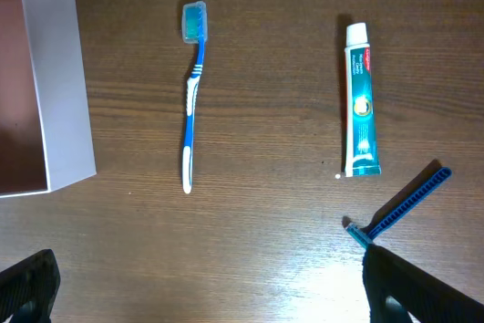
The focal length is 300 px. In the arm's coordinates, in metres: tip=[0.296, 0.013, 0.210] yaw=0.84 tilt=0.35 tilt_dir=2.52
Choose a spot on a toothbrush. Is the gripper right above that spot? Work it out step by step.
Toothbrush: at (195, 29)
Where the gripper would land: (208, 173)
Offset right in the image ≈ -0.013 m
Offset up in the image ≈ 0.144 m
Image right, in the arm's axes = (cos(yaw), sin(yaw)) = (cos(0.84), sin(0.84)) = (0.667, 0.745)
Image up, in the arm's axes = (-sin(yaw), cos(yaw)) = (-0.745, 0.667)
Move = offset right * image right + offset up * image up = -0.013 * (0.667, 0.745) + 0.144 * (-0.745, 0.667) = (-0.116, 0.086) m
New position = tip + move = (0.296, 0.013) + (-0.116, 0.086) = (0.180, 0.099) m
Distance to move = sqrt((-0.116)^2 + 0.086^2) = 0.144 m
Lined up (within 0.02 m)? 0.144 >= 0.02, so no
